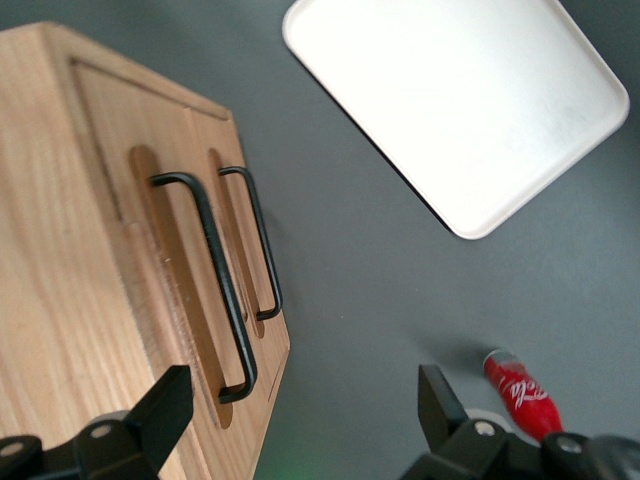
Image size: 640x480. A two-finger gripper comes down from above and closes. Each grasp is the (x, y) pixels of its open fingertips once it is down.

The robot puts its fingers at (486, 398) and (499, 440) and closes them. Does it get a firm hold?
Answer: No

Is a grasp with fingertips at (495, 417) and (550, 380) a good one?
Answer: No

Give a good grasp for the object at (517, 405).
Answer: [[512, 426], [556, 397]]

